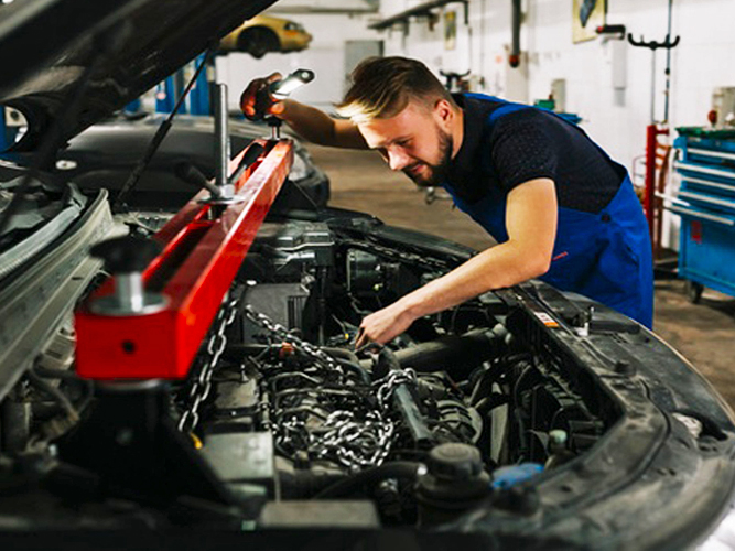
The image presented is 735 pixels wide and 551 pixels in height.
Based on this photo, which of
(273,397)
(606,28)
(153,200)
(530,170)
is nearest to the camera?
(273,397)

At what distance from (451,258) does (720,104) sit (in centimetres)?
376

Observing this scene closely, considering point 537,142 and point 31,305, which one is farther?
point 537,142

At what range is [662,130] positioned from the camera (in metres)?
5.94

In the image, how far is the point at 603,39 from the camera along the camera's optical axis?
741 centimetres

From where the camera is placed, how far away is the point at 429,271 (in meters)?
2.61

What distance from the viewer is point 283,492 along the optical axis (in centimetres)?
149

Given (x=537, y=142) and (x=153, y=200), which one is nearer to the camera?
(x=537, y=142)

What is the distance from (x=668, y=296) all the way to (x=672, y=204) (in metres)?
0.58

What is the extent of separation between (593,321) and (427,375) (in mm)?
447

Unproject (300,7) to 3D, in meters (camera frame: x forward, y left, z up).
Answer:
(19.37, 1.43, 5.70)

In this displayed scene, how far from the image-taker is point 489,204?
256 centimetres

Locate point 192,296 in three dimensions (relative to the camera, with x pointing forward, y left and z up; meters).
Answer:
(1.18, 0.23, -0.03)

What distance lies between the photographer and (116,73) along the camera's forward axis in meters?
2.01

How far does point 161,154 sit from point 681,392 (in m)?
4.44

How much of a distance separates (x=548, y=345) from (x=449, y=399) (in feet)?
0.91

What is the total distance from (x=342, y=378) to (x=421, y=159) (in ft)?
2.18

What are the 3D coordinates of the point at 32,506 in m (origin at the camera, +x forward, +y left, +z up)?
(1.08, 0.40, -0.27)

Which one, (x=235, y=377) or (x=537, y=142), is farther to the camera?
(x=537, y=142)

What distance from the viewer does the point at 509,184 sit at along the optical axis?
2.18 m

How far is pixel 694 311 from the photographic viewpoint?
16.9 ft

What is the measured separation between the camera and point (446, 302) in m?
1.97

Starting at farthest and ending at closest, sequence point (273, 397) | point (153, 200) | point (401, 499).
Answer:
point (153, 200)
point (273, 397)
point (401, 499)
